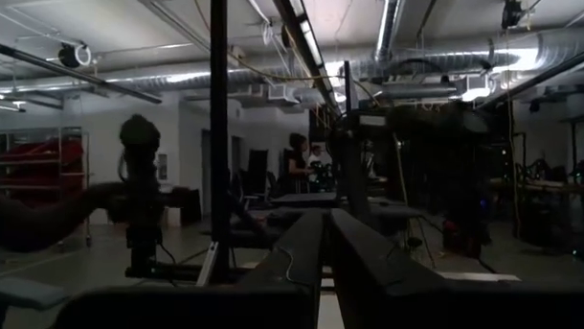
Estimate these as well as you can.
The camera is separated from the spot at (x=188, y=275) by 83.3 cm.
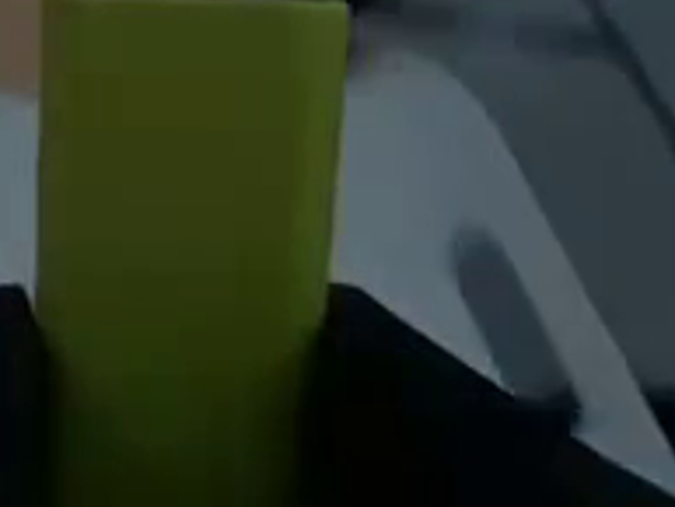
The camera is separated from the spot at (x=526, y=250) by 31.4 cm.
